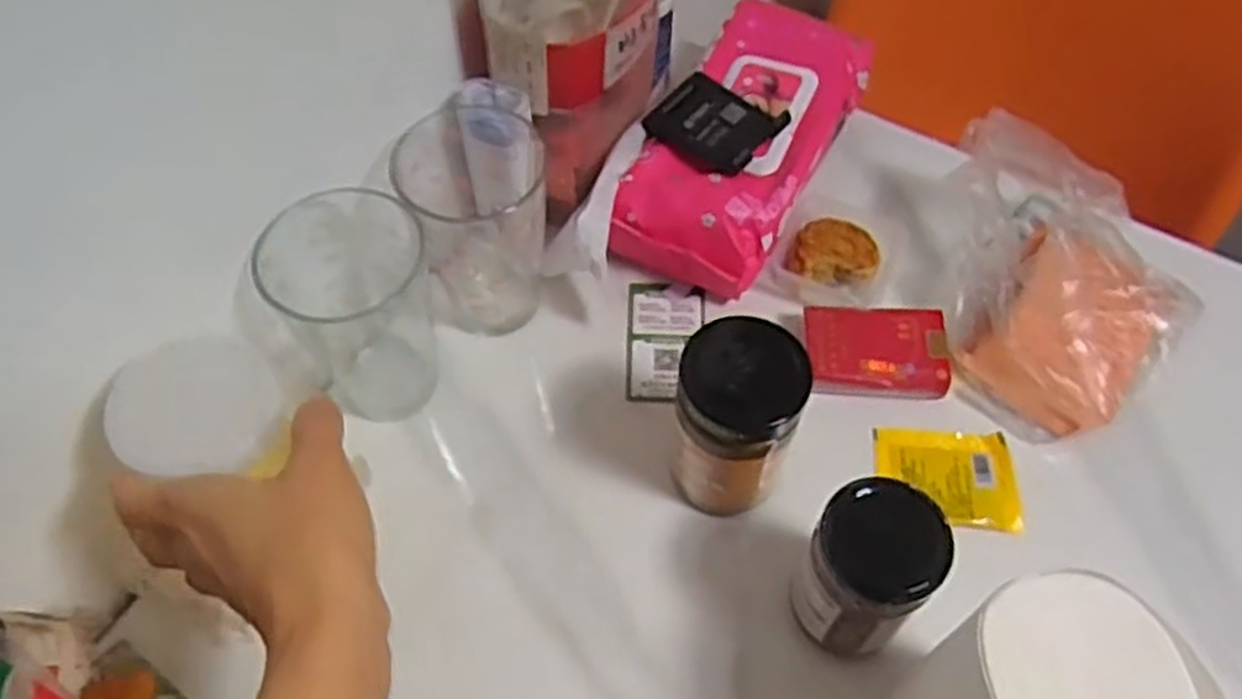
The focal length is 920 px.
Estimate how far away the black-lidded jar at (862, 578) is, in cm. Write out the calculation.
Edge pixels: (929, 496), (801, 628)
True size ≈ 9.1 cm
Size in pixels = √((929 − 801)² + (628 − 496)²) = 184 px
Depth = focal length × true size ÷ size in pixels = 920 × 9.1 ÷ 184 = 45.5 cm
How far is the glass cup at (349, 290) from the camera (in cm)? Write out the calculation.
Edge pixels: (362, 187), (363, 419)
True size ≈ 13.3 cm
Size in pixels = √((363 − 362)² + (419 − 187)²) = 232 px
Depth = focal length × true size ÷ size in pixels = 920 × 13.3 ÷ 232 = 52.7 cm
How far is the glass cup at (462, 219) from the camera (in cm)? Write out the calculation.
Edge pixels: (467, 107), (467, 331)
True size ≈ 13.8 cm
Size in pixels = 331 − 107 = 224 px
Depth = focal length × true size ÷ size in pixels = 920 × 13.8 ÷ 224 = 56.7 cm
